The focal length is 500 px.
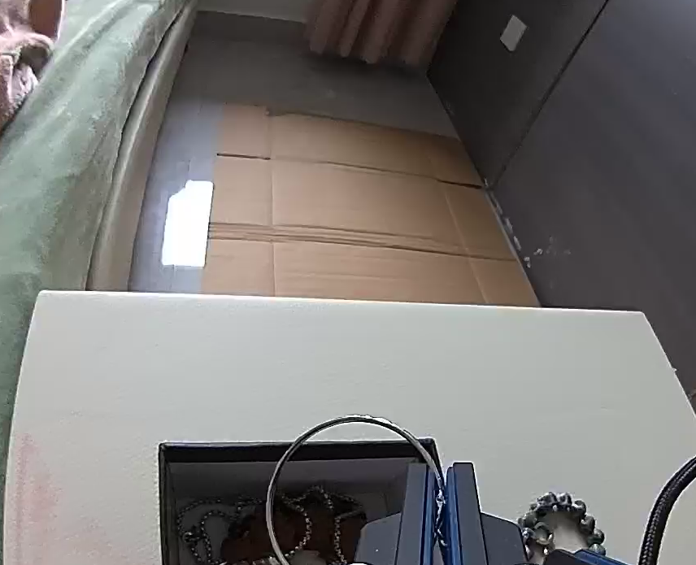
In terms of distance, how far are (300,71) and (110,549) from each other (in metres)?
1.511

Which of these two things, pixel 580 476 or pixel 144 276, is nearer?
pixel 580 476

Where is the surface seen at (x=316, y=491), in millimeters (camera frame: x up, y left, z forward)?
(-87, 15, 198)

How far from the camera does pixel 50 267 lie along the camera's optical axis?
29.0 cm

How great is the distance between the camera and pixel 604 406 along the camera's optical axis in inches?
11.50

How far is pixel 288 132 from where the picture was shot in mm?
1231

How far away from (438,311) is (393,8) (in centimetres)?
138.2

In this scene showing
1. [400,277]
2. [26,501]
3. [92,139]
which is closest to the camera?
[26,501]

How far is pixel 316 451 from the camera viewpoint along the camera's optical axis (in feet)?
0.578

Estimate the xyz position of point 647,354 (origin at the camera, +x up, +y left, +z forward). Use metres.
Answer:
(-0.051, -0.231, 0.336)

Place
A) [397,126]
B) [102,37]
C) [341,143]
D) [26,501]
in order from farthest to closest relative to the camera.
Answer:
[397,126], [341,143], [102,37], [26,501]

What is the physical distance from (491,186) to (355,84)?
57.3 cm

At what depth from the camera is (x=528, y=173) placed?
1.101 metres

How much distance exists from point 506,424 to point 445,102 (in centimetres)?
145.5

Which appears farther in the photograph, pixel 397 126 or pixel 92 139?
pixel 397 126

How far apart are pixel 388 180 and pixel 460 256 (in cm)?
26.9

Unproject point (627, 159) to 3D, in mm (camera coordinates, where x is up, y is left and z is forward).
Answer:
(245, -504, 808)

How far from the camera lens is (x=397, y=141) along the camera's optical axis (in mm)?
1329

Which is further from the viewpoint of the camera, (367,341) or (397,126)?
(397,126)

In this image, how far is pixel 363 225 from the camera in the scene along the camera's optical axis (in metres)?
1.056

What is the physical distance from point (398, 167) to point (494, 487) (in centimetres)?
108.4

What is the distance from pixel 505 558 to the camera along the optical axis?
8.2cm

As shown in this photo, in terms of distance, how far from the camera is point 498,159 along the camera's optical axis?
1229 mm
